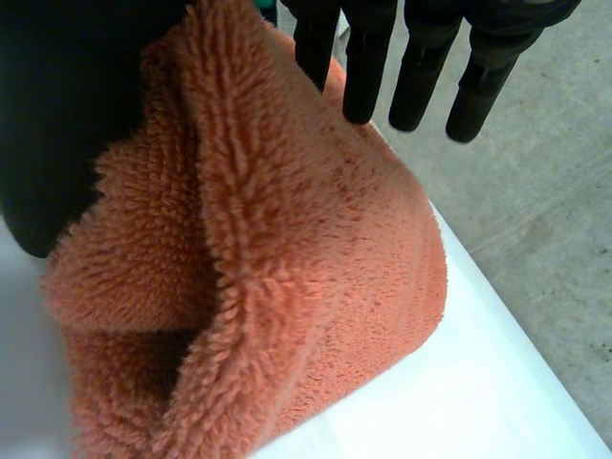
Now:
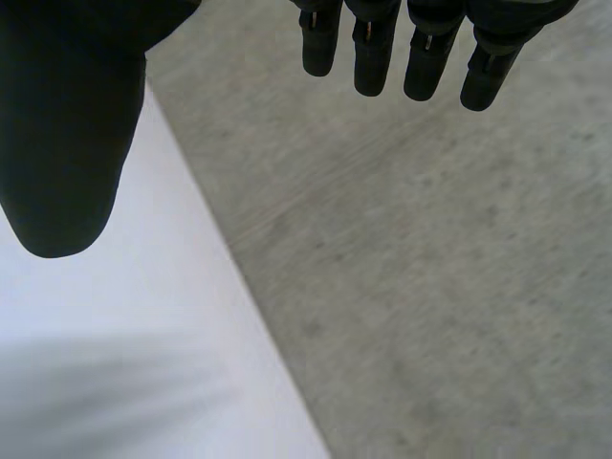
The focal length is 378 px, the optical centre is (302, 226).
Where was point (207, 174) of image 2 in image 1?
[434, 175]
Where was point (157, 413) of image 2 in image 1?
out of view
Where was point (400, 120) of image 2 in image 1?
out of view
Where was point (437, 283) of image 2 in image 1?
out of view
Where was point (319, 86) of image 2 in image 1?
[576, 55]
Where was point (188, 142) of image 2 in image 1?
[405, 142]
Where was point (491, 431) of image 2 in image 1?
out of view
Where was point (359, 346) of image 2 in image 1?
out of view
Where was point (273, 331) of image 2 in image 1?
[544, 351]
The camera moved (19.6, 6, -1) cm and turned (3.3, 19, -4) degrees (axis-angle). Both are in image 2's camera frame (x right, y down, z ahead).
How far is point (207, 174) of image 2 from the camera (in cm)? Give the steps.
In image 1: (434, 175)
Lens distortion: small
With the camera's turn undone = (434, 175) rotated by (-3.3, -19, 4) degrees = (306, 204)
Parallax in x = 306 - 207 = 99 px
Pixels from centre = 306 - 302 = 4 px
Depth = (focal length * move right - pixels from centre * move ahead) / parallax = (378 * 19.6 - 4 * (-1)) / 99 = (7408.8 - (-4)) / 99 = 7412.8 / 99 = 74.9 cm
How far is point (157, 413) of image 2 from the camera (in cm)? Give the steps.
In image 1: out of view, so can't triangulate
Estimated depth: about 30.8 cm
